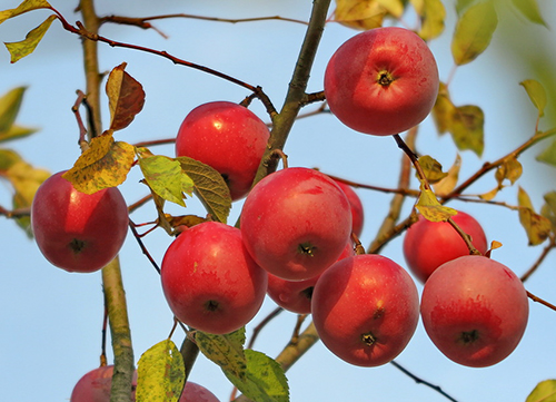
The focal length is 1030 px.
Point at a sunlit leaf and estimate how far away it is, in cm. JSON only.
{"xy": [101, 165], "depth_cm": 60.8}
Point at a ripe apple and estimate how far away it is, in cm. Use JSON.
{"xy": [381, 81], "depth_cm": 65.0}
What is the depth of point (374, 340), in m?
0.662
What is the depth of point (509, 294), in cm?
65.7
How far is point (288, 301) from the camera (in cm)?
72.2
